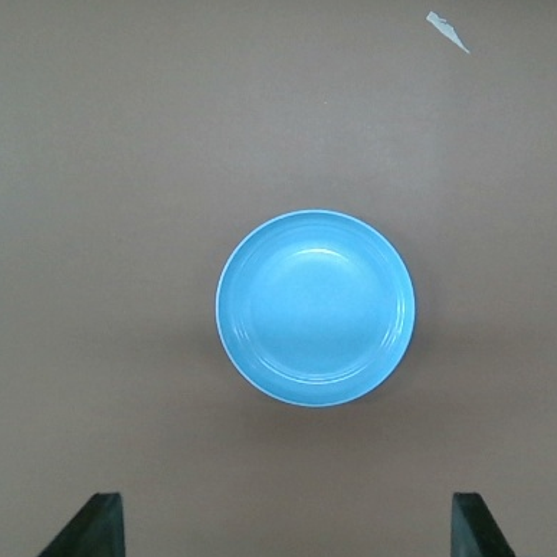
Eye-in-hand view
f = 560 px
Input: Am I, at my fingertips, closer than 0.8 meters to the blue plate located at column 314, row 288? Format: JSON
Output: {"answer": true}
